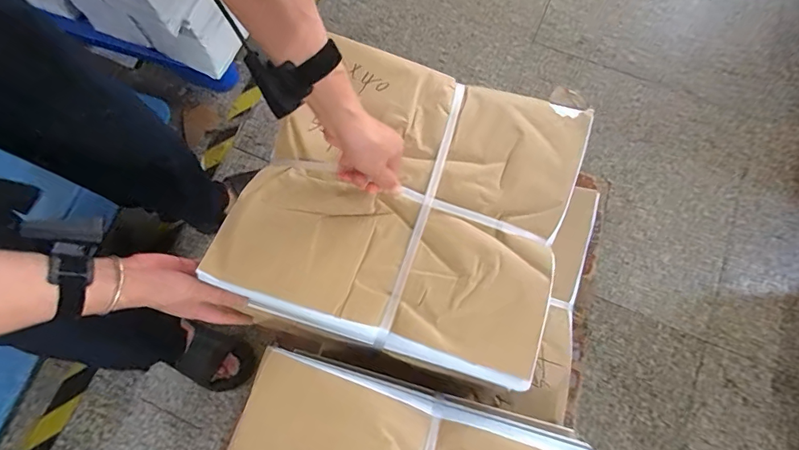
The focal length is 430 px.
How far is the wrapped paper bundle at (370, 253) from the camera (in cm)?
55.1
